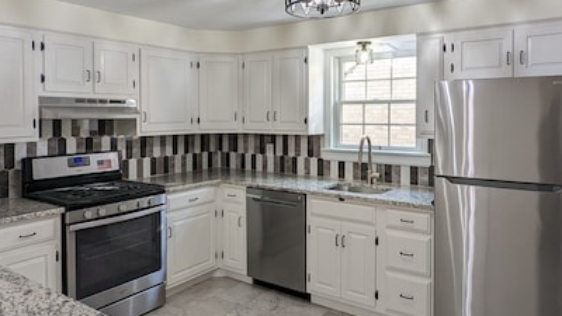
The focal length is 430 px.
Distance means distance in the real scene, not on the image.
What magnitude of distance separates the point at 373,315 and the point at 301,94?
189cm

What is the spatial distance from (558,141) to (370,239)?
1.39 metres

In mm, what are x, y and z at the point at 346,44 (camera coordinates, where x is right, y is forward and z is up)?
(563, 3657, 986)

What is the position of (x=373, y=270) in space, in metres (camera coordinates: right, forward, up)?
(0.67, 3.22, -0.81)

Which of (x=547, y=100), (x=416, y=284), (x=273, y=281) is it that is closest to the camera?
(x=547, y=100)

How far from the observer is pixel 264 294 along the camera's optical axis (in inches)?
148

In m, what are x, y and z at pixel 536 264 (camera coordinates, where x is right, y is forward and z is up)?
(1.44, 2.48, -0.59)

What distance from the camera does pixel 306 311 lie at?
347 centimetres

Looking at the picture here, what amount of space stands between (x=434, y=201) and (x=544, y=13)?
1.37m

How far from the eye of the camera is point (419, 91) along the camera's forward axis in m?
3.22

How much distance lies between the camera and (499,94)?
249cm

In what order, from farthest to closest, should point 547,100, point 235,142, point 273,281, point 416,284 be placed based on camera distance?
point 235,142 > point 273,281 > point 416,284 > point 547,100

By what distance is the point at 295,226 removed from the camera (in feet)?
11.8

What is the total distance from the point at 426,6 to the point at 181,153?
273 cm

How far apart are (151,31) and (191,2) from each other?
0.82 meters

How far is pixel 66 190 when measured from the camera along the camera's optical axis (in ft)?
11.0

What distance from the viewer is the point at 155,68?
3.80 meters

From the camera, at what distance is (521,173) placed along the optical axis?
2.46 meters

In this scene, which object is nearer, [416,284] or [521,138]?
[521,138]

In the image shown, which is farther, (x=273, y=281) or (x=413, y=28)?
(x=273, y=281)

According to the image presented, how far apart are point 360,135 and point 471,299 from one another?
5.65 ft

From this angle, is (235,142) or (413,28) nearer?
(413,28)

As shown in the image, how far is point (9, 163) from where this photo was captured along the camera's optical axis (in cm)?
317
